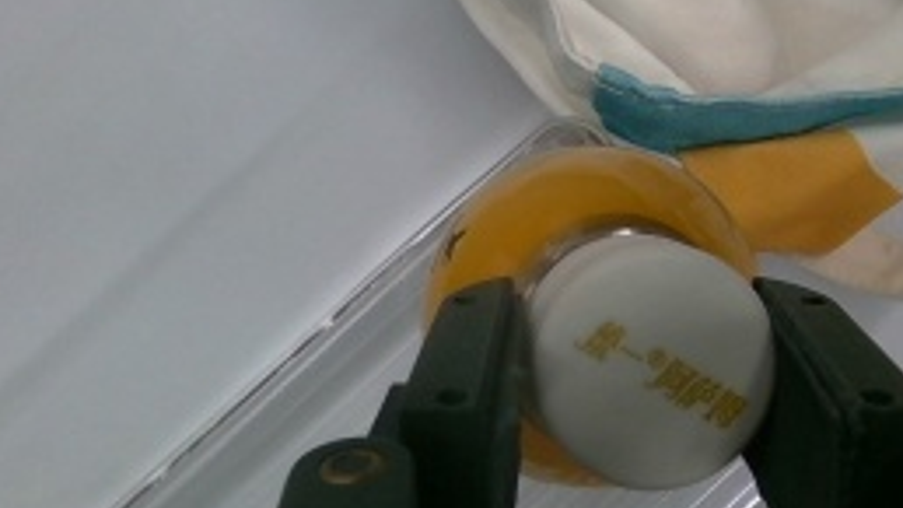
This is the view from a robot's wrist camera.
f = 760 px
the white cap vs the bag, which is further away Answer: bag
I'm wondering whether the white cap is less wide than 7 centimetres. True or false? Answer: true
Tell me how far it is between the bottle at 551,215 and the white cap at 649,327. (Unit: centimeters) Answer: 4
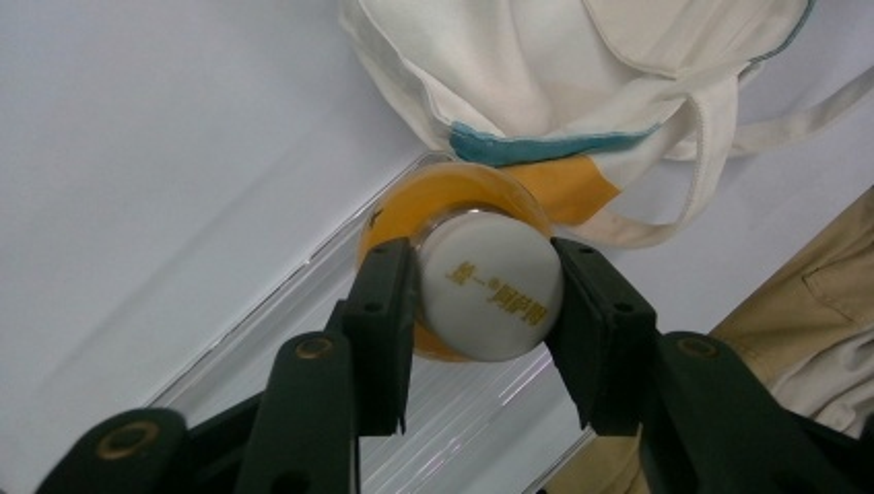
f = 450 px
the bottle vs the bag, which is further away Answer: bag
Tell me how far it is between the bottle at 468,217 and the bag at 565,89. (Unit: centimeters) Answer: 22
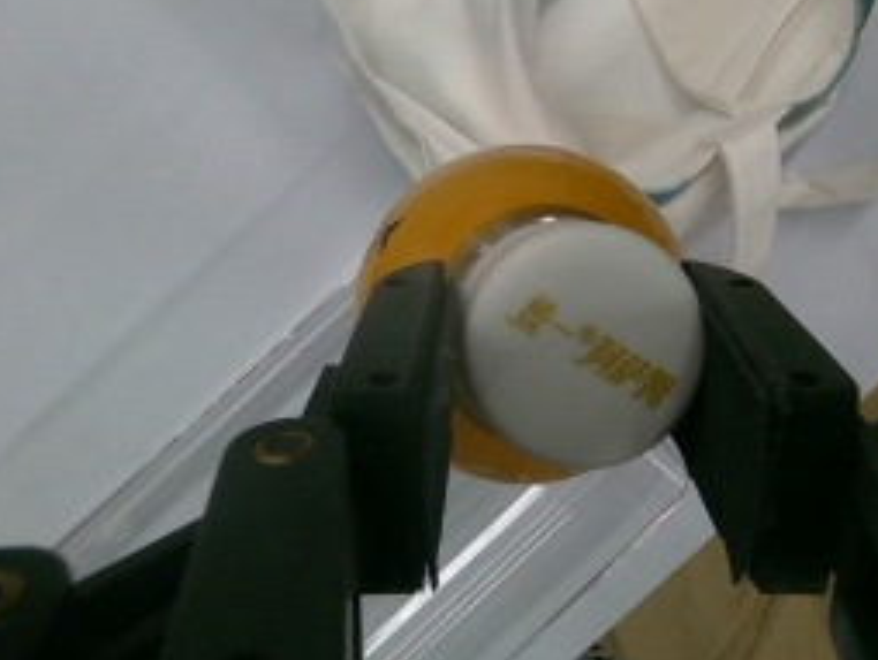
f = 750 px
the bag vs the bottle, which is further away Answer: bag
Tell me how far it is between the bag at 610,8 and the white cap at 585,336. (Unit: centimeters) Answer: 31
